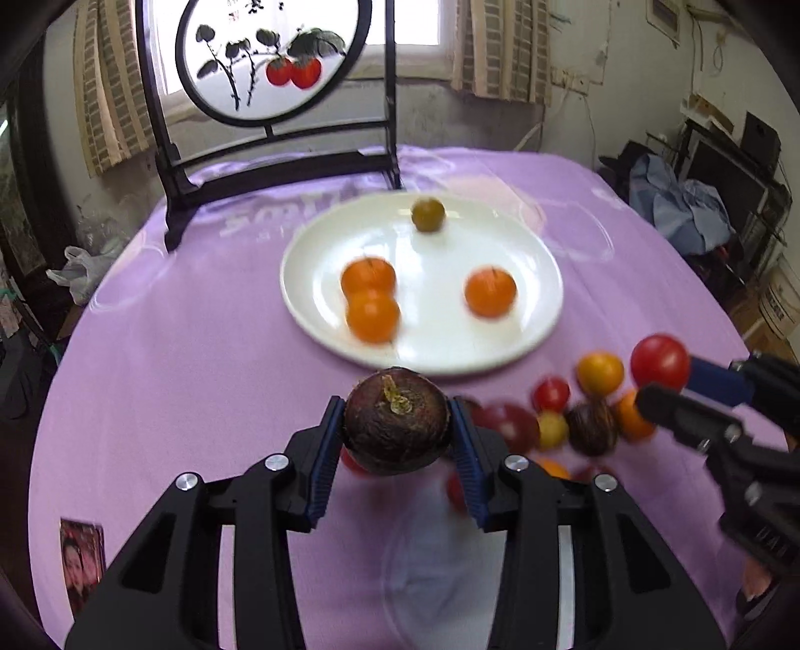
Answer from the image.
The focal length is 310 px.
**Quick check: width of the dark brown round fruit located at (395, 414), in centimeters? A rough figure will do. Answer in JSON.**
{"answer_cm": 4}

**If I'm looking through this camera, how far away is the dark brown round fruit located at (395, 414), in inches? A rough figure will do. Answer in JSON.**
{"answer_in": 4}

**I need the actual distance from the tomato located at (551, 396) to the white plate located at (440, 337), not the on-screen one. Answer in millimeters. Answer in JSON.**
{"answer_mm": 98}

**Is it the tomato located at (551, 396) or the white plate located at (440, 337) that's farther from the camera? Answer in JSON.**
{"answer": "white plate"}

